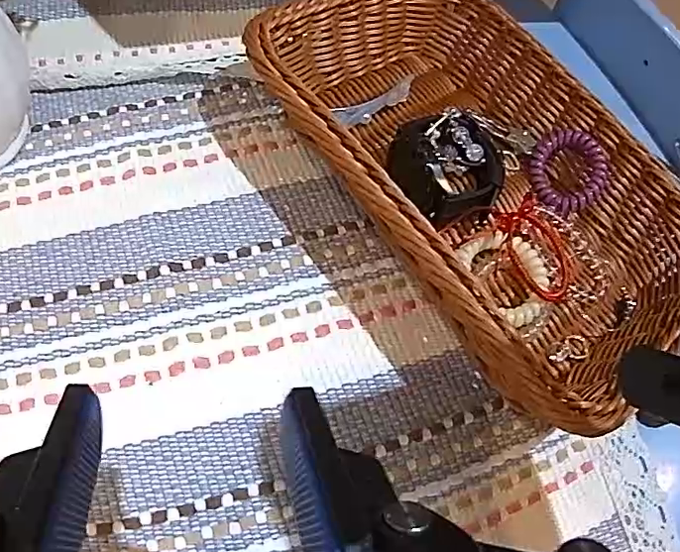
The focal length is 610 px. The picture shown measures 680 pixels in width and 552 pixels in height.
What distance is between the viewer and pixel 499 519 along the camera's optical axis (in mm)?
282

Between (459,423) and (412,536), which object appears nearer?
(412,536)

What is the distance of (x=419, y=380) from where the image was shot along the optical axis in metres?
0.312

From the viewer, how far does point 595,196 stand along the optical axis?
355 millimetres

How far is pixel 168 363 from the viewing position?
28.8 centimetres

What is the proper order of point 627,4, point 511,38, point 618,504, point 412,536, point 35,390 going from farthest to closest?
point 627,4, point 511,38, point 618,504, point 35,390, point 412,536

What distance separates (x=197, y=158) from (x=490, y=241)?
6.97 inches

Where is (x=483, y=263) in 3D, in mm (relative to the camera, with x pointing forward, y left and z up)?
(326, -78, 6)

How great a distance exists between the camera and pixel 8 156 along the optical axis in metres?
0.321

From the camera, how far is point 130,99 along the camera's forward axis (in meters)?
0.367

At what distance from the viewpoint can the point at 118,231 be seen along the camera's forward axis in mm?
319

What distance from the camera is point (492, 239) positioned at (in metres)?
0.323

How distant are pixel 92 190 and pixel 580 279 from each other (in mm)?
292

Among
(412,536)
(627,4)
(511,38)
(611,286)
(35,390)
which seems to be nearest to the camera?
(412,536)

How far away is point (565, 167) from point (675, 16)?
0.499 meters

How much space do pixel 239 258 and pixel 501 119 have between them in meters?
0.207

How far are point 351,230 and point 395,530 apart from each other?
0.896ft

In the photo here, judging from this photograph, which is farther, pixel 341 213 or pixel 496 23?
pixel 496 23

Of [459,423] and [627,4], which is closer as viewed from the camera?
[459,423]

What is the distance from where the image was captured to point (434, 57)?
1.383ft

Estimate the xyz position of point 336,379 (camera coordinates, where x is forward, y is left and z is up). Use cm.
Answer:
(30.3, 0.1, -5.1)

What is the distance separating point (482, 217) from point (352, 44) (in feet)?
0.481

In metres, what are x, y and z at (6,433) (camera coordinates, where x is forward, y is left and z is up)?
(0.252, 0.155, -0.078)
